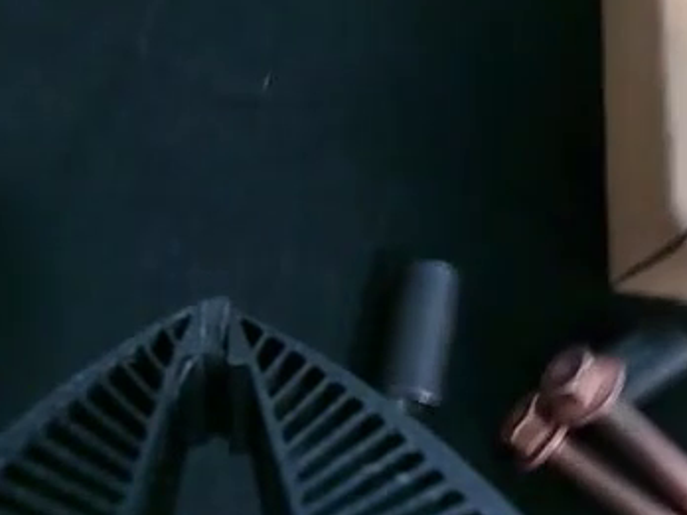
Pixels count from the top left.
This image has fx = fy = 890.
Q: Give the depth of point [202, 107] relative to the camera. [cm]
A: Roughly 24.1 cm from the viewpoint.
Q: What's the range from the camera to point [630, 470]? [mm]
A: I'd say 215 mm.
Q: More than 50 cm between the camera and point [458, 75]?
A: no
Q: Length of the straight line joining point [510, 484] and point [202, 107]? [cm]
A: 12.5 cm
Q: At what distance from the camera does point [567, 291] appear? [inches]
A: I'd estimate 9.1 in.
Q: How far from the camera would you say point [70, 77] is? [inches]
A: I'd estimate 9.5 in.
